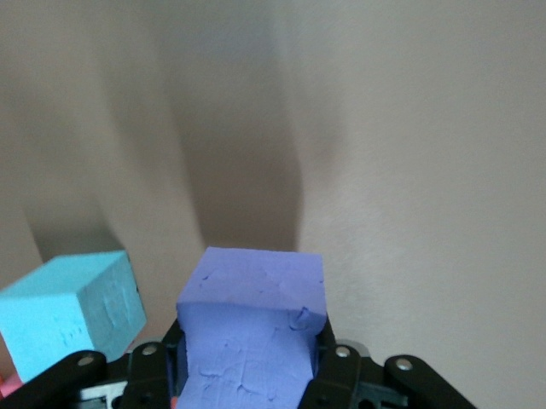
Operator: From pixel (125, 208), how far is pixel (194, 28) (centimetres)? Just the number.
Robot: 12.8
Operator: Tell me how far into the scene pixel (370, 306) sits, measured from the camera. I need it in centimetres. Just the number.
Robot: 24.1
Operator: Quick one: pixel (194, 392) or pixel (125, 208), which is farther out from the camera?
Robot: pixel (125, 208)
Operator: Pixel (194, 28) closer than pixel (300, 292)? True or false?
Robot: False.
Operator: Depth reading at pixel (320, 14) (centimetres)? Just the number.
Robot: 19.0
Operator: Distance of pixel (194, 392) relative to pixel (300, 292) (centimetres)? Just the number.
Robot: 6.3
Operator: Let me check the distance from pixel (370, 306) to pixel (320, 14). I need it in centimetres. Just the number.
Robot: 19.6
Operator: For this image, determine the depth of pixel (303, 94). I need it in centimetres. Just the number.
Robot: 20.4
